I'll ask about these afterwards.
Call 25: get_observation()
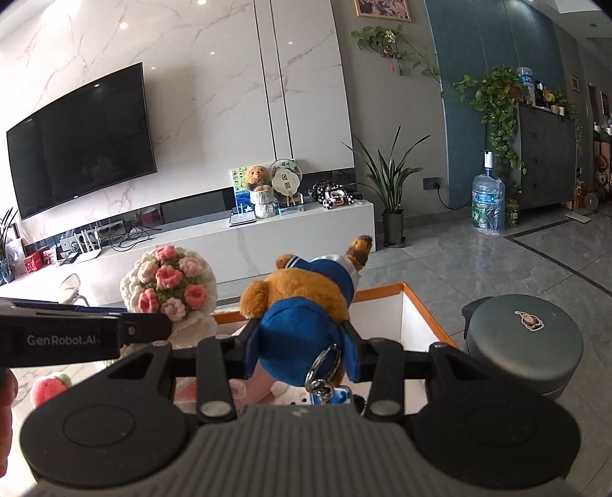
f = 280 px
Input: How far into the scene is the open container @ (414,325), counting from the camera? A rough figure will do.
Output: 0.3 meters.
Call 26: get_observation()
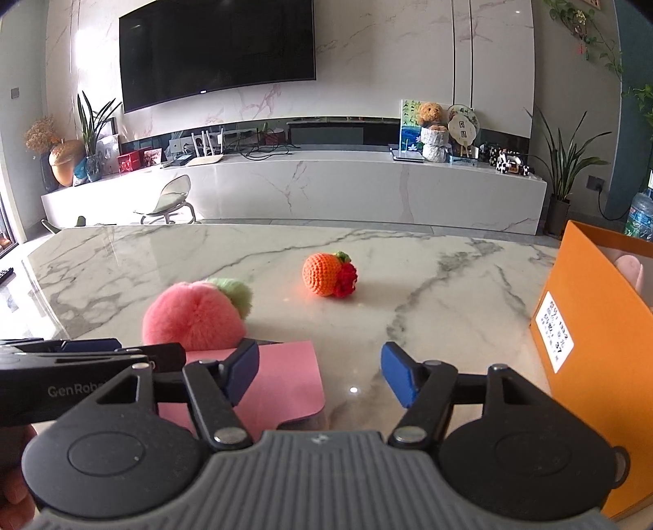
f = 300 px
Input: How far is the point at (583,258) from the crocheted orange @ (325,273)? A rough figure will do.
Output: 0.2 meters.
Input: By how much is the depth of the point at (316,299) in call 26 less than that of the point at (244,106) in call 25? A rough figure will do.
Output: 1.3 meters.
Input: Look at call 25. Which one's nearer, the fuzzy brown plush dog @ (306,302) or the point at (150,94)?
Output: The fuzzy brown plush dog @ (306,302).
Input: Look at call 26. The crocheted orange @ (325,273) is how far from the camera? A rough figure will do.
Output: 0.3 meters.
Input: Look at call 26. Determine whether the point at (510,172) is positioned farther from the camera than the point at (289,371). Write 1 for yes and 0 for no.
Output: 1
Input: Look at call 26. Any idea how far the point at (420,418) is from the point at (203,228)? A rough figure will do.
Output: 0.5 meters.
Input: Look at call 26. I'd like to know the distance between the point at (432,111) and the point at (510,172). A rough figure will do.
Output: 0.5 meters.
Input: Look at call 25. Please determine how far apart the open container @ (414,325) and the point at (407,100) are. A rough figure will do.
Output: 1.9 meters.
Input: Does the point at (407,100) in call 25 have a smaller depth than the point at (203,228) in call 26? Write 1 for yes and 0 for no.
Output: 0
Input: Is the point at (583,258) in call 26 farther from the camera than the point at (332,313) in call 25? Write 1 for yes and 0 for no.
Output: 1
